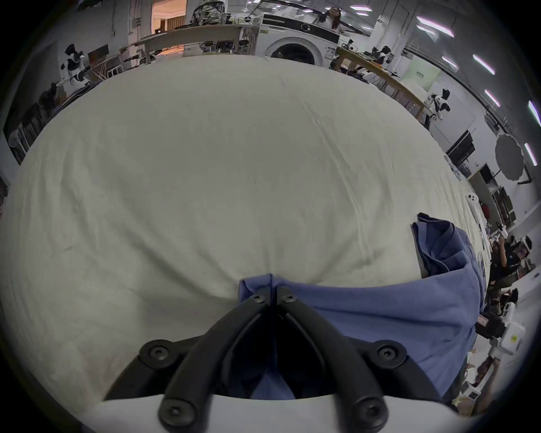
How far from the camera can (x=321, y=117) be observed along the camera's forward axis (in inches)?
8.16

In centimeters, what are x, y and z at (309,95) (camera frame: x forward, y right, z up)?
(24.5, 7.5, 23.4)

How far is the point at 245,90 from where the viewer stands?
0.675ft

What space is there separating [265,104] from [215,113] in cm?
7.4

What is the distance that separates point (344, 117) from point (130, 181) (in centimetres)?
31.8

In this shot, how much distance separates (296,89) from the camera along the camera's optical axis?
24.9cm

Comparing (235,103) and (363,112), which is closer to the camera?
(235,103)

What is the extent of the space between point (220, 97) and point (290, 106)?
0.344 feet

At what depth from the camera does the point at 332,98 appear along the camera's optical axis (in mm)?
268

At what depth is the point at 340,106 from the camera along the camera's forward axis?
25.5 cm

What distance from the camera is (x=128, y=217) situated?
95mm

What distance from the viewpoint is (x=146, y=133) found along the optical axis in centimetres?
12.6

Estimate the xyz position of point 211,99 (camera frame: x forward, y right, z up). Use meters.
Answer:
(0.175, -0.083, 0.164)

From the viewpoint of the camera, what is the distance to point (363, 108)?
11.65 inches

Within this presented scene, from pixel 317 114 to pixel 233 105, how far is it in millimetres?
126

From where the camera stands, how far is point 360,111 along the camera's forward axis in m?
0.277

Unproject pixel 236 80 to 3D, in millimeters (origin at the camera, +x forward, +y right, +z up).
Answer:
(227, -64, 258)

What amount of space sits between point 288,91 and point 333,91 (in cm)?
16.1

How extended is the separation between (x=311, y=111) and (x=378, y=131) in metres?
0.161
